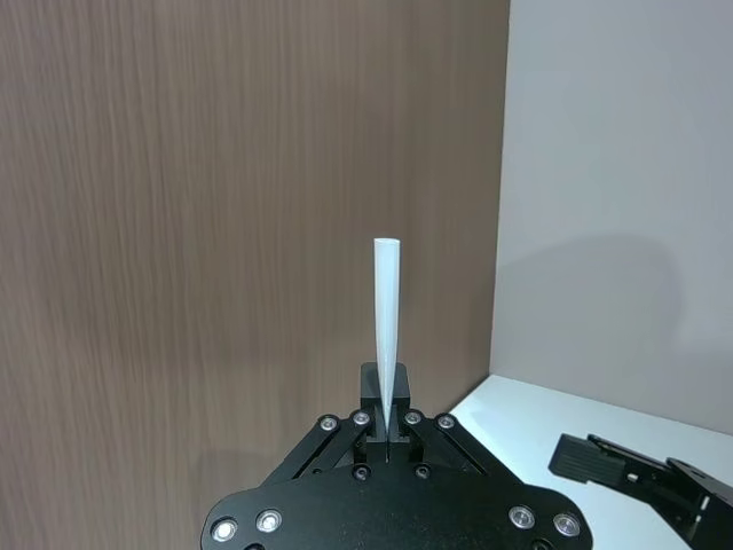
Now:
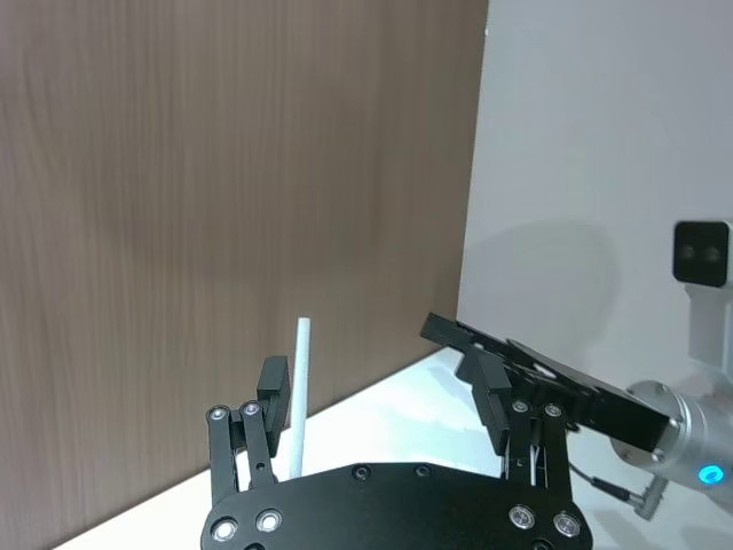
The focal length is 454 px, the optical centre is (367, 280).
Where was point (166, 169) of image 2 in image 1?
[161, 237]
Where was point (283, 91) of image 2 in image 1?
[304, 118]
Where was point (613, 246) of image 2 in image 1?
[680, 271]
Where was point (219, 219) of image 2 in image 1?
[233, 292]
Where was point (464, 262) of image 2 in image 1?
[499, 292]
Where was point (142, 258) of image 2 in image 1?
[135, 362]
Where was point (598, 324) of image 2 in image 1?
[664, 359]
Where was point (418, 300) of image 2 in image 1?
[457, 343]
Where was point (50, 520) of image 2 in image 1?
out of view
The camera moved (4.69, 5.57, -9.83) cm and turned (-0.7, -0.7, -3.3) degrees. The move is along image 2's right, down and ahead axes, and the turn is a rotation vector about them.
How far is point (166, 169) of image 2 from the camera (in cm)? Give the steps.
Same point in image 1: (161, 237)
Lens distortion: small
Corrected for the turn = (161, 237) rotated by (0.7, 0.7, 3.3) degrees = (170, 220)
Shift in y = 220 - 169 = 51 px
Pixels from centre = 220 - 280 = -60 px
Depth = (focal length * move down - pixels from centre * move ahead) / shift = (454 * 5.57 - (-60) * (-9.83)) / 51 = (2528.78 - 589.8) / 51 = 1938.98 / 51 = 38.0 cm
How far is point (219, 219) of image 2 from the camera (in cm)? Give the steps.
Same point in image 1: (233, 292)
Lens distortion: small
Corrected for the turn = (233, 292) rotated by (0.7, 0.7, 3.3) degrees = (239, 279)
Shift in y = 279 - 219 = 60 px
Pixels from centre = 279 - 280 = -1 px
Depth = (focal length * move down - pixels from centre * move ahead) / shift = (454 * 5.57 - (-1) * (-9.83)) / 60 = (2528.78 - 9.83) / 60 = 2518.95 / 60 = 42.0 cm
